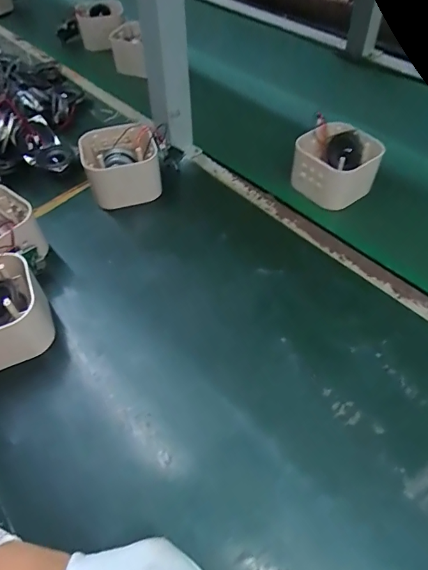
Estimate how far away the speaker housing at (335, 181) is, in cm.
51.9
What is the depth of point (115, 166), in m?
0.489
